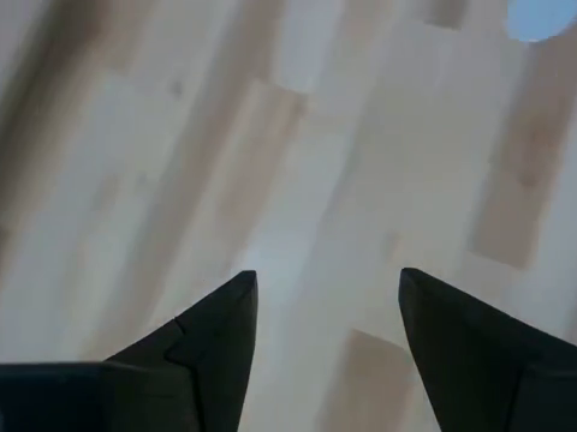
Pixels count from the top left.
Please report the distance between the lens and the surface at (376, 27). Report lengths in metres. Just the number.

0.292

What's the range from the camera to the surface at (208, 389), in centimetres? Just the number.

6.4

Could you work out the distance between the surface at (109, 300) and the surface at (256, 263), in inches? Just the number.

4.4

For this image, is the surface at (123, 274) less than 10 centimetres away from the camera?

no

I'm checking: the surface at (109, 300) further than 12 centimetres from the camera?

yes

